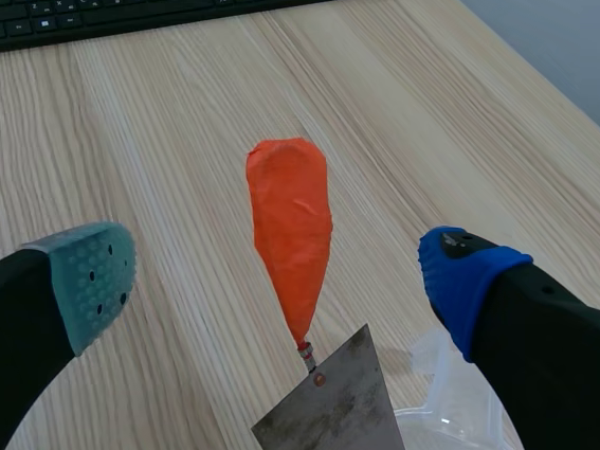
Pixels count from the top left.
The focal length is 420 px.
distance the spot at (x=359, y=273) and the desk at (x=183, y=105)
In inches, please.
Approximately 7.5 in.
